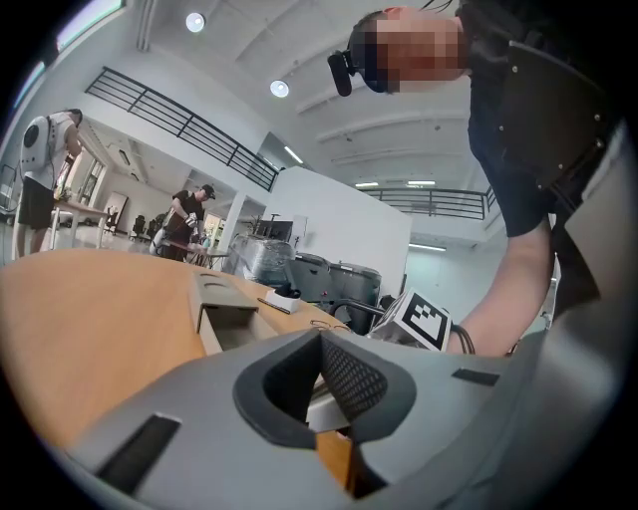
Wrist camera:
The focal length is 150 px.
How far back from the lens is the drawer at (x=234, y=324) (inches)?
about 13.4 in
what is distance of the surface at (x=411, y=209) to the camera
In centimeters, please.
about 460.0 cm
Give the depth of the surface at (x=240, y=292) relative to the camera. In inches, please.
about 16.8 in
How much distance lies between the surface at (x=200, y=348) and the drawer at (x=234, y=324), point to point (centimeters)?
about 11.9 cm
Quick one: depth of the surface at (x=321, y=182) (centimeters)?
about 407.7 cm
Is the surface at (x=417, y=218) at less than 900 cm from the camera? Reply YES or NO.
YES
